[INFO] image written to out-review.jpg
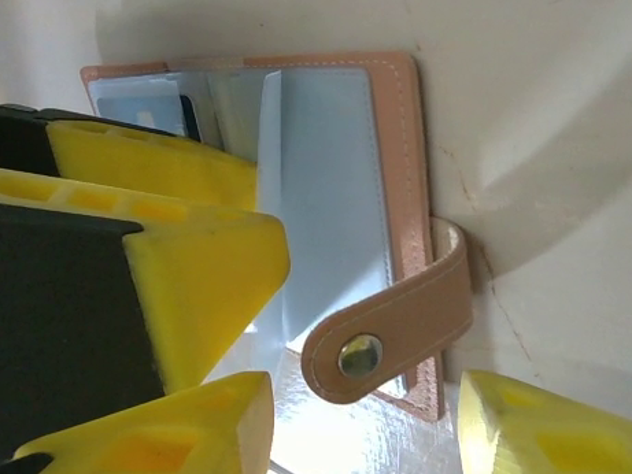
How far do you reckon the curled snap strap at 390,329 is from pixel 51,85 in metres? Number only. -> 0.226
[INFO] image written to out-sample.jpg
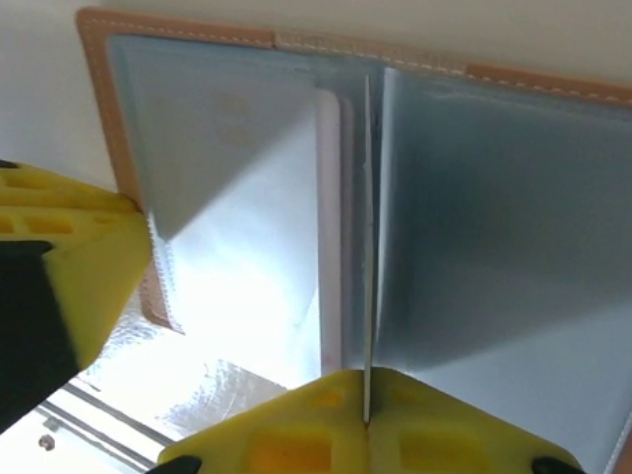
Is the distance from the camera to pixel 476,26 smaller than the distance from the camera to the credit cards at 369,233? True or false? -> True
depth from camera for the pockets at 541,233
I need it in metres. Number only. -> 0.102
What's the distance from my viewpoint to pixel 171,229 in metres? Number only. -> 0.156
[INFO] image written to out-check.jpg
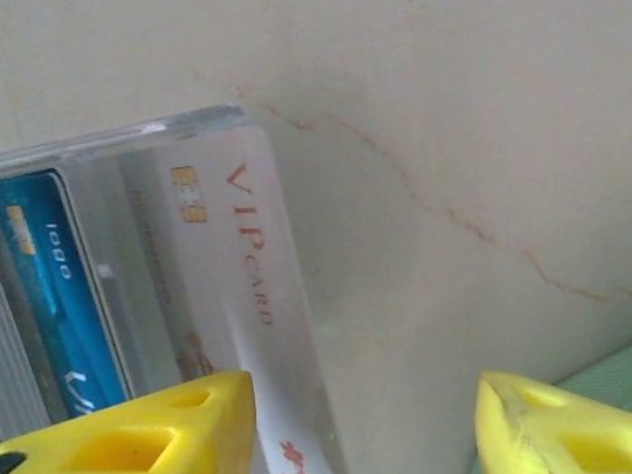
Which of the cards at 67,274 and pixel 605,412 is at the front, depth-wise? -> pixel 605,412
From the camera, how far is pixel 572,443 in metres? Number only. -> 0.069
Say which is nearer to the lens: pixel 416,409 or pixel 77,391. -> pixel 77,391
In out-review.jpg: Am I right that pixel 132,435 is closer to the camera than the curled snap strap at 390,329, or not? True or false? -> True
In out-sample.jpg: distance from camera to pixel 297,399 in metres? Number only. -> 0.080
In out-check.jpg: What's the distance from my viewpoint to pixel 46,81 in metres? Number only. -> 0.151
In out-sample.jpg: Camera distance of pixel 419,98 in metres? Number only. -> 0.102
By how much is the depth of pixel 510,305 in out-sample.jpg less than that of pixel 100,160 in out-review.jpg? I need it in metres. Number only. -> 0.043
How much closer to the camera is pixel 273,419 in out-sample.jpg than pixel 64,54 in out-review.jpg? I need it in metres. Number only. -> 0.163
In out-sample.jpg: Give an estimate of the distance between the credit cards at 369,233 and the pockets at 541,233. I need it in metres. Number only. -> 0.036
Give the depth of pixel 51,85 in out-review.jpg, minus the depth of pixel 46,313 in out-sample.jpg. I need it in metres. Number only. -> 0.133
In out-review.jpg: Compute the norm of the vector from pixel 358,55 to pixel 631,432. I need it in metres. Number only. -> 0.093
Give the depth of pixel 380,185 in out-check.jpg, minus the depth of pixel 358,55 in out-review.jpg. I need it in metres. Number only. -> 0.034
